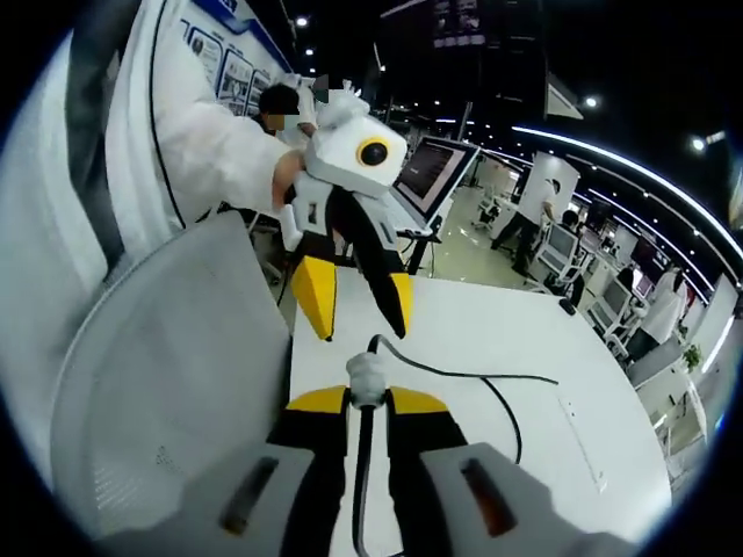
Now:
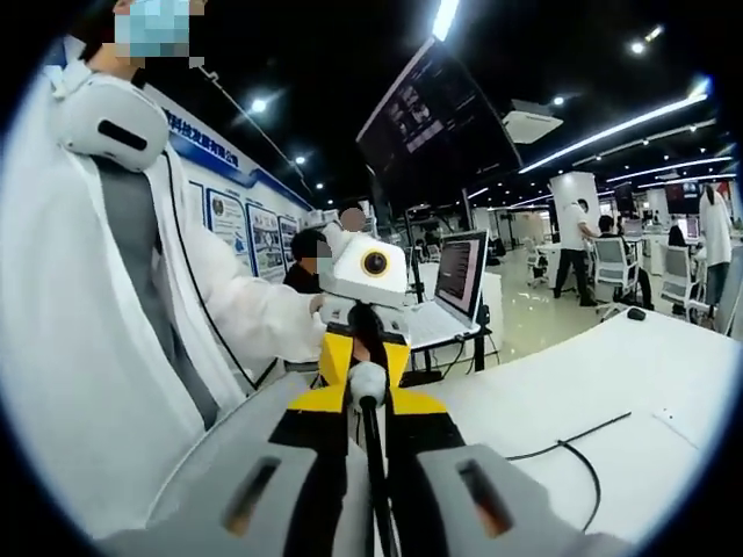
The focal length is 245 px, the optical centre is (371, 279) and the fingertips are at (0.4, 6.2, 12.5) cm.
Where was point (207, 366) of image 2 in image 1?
[127, 195]
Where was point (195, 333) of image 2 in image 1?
[129, 155]
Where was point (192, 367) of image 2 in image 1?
[106, 193]
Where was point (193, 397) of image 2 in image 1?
[97, 232]
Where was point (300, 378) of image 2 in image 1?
[238, 218]
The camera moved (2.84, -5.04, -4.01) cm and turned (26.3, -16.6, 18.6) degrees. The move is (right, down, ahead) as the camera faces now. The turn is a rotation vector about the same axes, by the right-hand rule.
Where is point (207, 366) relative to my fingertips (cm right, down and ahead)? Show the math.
Same point in image 1: (127, 195)
Lens distortion: too large to triangulate
Depth ≈ 23.4 cm
Right of the camera ≈ -19.8 cm
Down from the camera ≈ 10.4 cm
From the fingertips = (right, down, depth) - fingertips = (-19.8, 10.4, 23.4) - (0.4, 6.2, 12.5) = (-20.2, 4.2, 10.9) cm
If I closed now, would that point be between the fingertips? no
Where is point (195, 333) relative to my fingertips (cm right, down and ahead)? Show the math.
Same point in image 1: (129, 155)
Lens distortion: too large to triangulate
Depth ≈ 23.6 cm
Right of the camera ≈ -21.3 cm
Down from the camera ≈ 6.5 cm
From the fingertips = (right, down, depth) - fingertips = (-21.3, 6.5, 23.6) - (0.4, 6.2, 12.5) = (-21.7, 0.3, 11.1) cm
If I closed now, would that point be between the fingertips? no
